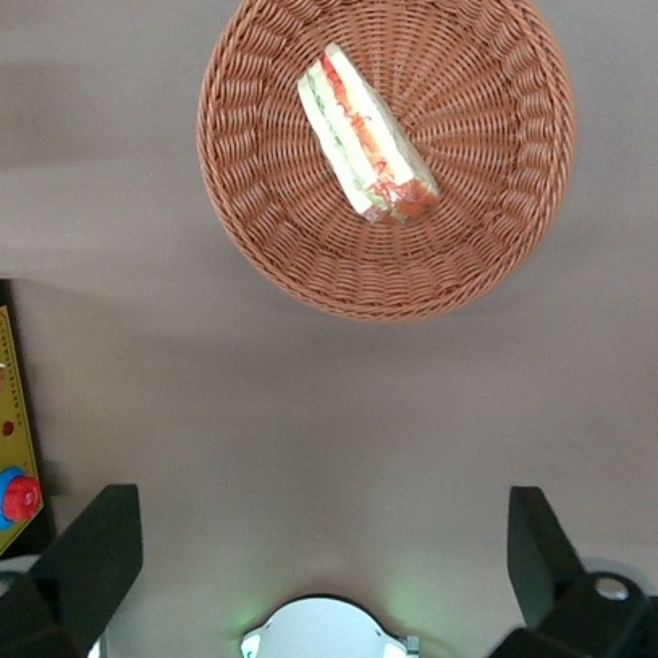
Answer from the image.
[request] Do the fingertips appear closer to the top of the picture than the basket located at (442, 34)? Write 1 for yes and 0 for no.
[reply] 0.
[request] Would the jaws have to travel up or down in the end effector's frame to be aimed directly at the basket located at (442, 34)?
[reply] Move the gripper up.
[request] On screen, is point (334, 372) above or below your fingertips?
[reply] Point (334, 372) appears above the fingertips in the photo.
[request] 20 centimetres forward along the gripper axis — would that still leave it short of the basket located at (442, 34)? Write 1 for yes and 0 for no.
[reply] 1
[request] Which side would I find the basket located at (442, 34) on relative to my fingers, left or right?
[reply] My answer: right.
